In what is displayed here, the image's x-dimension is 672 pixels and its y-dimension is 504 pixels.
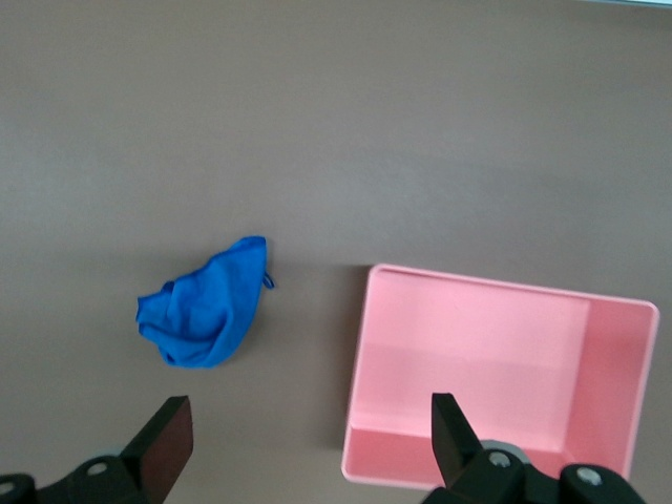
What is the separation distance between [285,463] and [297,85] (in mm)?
501

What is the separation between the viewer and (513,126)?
1.723ft

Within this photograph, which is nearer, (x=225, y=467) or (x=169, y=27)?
(x=169, y=27)

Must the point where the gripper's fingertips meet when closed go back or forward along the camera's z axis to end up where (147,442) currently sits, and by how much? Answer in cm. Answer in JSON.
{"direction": "back", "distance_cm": 4.7}

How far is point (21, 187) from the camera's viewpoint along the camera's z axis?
516 mm

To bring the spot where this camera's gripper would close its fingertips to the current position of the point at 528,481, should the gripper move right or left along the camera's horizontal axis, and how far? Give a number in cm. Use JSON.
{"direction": "right", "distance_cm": 5.8}

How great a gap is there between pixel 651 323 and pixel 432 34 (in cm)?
43.0

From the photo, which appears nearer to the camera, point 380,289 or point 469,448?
point 469,448

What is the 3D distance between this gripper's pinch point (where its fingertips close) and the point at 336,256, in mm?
372

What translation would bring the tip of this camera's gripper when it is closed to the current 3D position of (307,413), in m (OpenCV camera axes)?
(-0.031, 0.155, 0.381)

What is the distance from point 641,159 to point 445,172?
0.858ft

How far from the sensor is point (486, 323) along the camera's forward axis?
1.766 ft

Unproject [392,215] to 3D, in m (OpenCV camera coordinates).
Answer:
(0.070, -0.049, 0.529)

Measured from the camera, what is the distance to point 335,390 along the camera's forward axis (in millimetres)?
543

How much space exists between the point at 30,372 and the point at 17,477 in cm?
55.1

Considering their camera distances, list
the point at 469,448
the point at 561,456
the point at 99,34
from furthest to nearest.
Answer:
the point at 561,456 → the point at 99,34 → the point at 469,448

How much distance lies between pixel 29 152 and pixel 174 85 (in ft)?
0.670

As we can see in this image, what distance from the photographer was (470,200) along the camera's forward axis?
530 millimetres

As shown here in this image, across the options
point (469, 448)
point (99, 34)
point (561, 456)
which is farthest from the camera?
point (561, 456)

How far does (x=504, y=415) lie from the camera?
1.798 feet

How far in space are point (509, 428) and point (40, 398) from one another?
2.072 feet

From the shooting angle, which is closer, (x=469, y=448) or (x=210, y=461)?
(x=469, y=448)

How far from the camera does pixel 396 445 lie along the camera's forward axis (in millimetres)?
517

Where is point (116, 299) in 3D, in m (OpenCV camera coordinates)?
(-0.292, 0.061, 0.530)

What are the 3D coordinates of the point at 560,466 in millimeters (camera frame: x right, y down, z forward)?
(288, 277, 523)

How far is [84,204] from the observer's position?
0.519 m

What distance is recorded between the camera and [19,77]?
50.6cm
